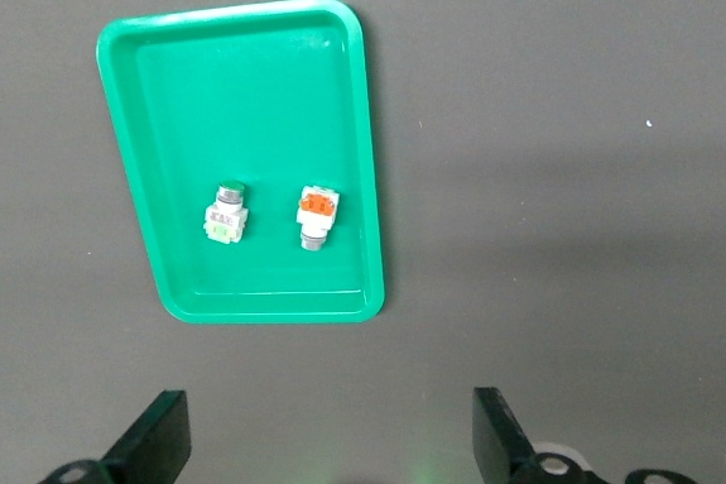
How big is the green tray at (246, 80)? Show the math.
True size ≈ 33.2 cm
Opposite edges: (225, 8), (260, 322)
Apparent size = √((260 - 225)² + (322 - 8)²) = 316 px
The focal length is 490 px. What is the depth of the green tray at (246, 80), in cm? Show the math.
Distance from the camera = focal length · true size / apparent size = 490 · 33.2 / 316 = 51.5 cm
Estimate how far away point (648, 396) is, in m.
0.567
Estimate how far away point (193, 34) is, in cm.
47.6
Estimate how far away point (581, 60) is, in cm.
44.6
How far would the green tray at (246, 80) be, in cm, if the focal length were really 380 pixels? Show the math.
Distance from the camera = focal length · true size / apparent size = 380 · 33.2 / 316 = 39.9 cm
